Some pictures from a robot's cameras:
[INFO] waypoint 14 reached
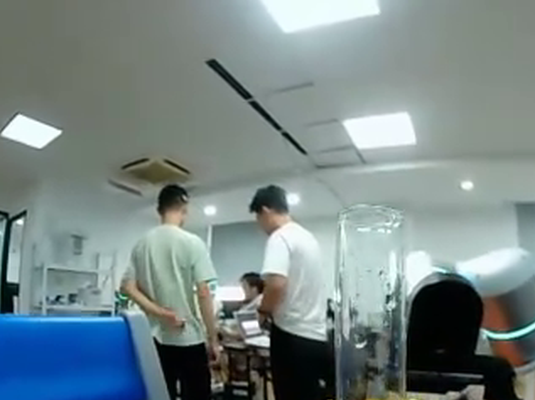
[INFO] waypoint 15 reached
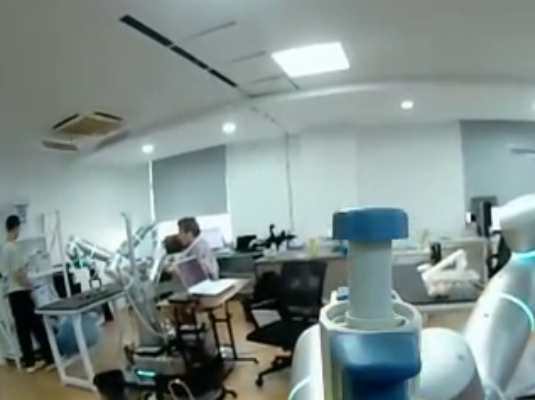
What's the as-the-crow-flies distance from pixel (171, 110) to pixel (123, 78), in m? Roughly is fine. 1.2
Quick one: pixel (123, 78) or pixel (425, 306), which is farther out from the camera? pixel (123, 78)
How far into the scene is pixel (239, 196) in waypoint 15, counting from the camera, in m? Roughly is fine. 5.8
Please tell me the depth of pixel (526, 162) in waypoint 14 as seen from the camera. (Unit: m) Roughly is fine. 3.2
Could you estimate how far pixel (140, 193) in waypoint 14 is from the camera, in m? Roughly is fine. 4.8
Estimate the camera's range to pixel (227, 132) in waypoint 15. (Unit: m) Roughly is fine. 5.2
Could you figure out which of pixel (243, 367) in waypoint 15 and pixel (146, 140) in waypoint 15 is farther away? pixel (146, 140) in waypoint 15
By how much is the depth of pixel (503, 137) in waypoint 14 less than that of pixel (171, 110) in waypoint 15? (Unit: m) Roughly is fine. 1.1
